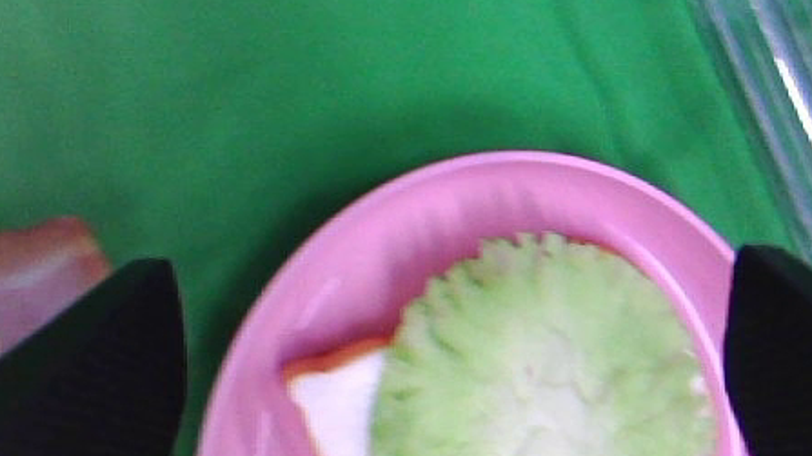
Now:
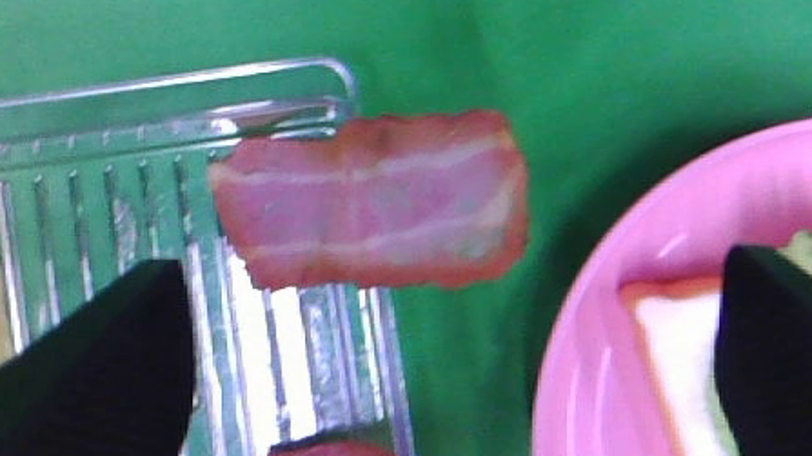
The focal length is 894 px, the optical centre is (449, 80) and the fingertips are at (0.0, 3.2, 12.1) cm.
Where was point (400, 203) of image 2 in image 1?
out of view
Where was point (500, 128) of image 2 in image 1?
[77, 233]
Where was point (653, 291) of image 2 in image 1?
[306, 368]
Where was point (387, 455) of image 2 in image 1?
out of view
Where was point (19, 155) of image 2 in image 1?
out of view
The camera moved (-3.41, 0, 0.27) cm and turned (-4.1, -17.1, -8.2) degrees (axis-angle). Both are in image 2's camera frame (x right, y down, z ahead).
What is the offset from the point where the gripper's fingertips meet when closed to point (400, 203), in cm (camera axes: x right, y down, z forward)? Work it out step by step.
Same point in image 1: out of view, so can't triangulate
Estimated depth ≈ 22.2 cm
Right of the camera = (x - centre x) · depth / focal length = (400 - 449) · 22.2 / 894 = -1.2 cm
Down from the camera = (y - centre y) · depth / focal length = (203 - 80) · 22.2 / 894 = 3.1 cm
From the fingertips = (right, down, depth) - fingertips = (-1.2, 3.1, 22.2) - (0.0, 3.2, 12.1) = (-1.2, -0.1, 10.1) cm
Between the fingers? no
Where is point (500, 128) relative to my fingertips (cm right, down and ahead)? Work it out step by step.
Same point in image 1: (77, 233)
Lens distortion: small
With the camera's turn undone = (77, 233) rotated by (4.1, 17.1, 8.2) degrees = (352, 127)
Disparity in x = 352 - 500 = -148 px
Pixels from centre = 352 - 449 = -97 px
Depth = (focal length · move right - pixels from centre · move ahead) / disparity = (894 · (-3.41) - (-97) · 0.27) / (-148) = (-3048.54 - (-26.19)) / (-148) = -3022.35 / (-148) = 20.4 cm
Right of the camera = (x - centre x) · depth / focal length = (500 - 449) · 20.4 / 894 = 1.2 cm
Down from the camera = (y - centre y) · depth / focal length = (128 - 80) · 20.4 / 894 = 1.1 cm
From the fingertips = (right, down, depth) - fingertips = (1.2, 1.1, 20.4) - (0.0, 3.2, 12.1) = (1.2, -2.1, 8.3) cm
Between the fingers? no
